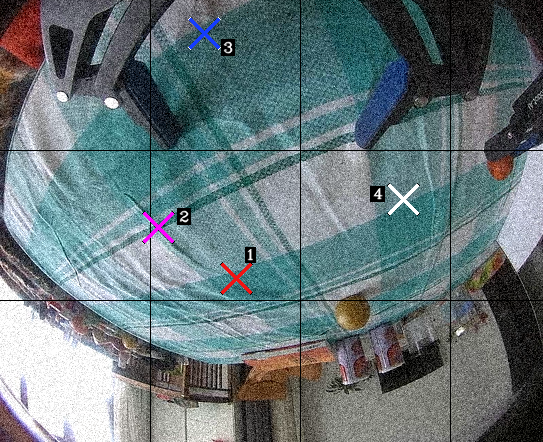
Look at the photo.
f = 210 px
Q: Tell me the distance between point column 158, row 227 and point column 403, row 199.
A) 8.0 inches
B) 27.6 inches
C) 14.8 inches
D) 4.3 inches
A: A) 8.0 inches
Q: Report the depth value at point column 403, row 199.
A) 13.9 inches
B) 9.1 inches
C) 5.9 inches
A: C) 5.9 inches
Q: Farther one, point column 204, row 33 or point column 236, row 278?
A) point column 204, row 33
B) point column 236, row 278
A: B) point column 236, row 278
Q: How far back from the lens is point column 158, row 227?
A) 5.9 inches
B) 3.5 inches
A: A) 5.9 inches
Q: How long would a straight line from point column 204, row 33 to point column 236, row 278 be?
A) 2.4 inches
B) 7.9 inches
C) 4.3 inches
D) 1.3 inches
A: B) 7.9 inches
